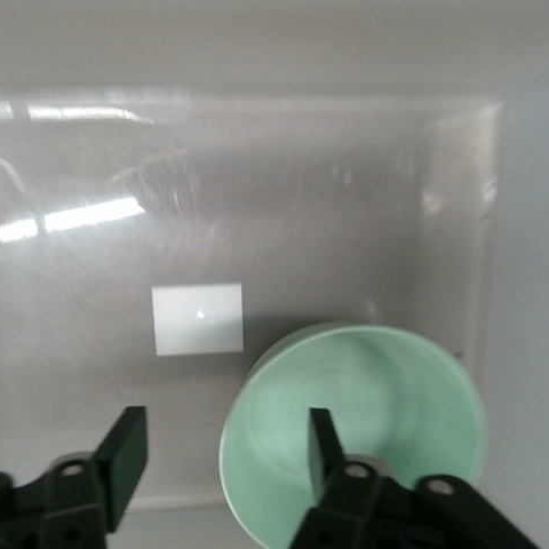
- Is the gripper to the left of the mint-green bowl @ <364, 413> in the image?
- yep
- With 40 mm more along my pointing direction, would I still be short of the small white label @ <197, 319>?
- yep
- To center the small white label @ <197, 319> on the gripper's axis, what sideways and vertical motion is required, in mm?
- The gripper should go 19 mm to the left and 35 mm up.
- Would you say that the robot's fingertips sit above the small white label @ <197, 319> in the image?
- Nope.
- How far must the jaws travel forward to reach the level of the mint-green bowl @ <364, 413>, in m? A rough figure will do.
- Roughly 0.08 m ahead of the tips.
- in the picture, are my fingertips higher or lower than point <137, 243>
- In the picture, the fingertips appear lower than point <137, 243>.
